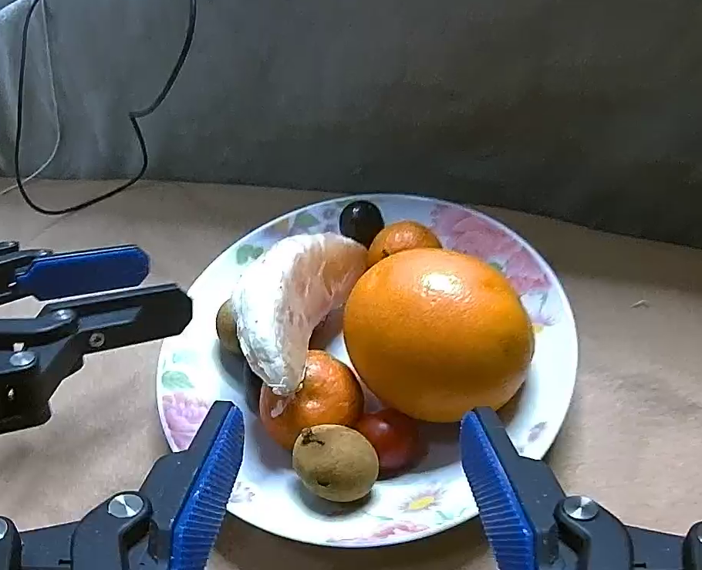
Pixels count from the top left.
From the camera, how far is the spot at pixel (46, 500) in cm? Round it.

18 cm

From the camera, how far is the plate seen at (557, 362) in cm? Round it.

17 cm

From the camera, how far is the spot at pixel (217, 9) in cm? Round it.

24 cm

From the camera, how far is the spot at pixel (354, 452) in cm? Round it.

15 cm

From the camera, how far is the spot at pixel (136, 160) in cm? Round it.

36 cm

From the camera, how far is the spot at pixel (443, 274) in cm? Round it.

16 cm

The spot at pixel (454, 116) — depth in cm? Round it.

24 cm

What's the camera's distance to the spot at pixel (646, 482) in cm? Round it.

15 cm

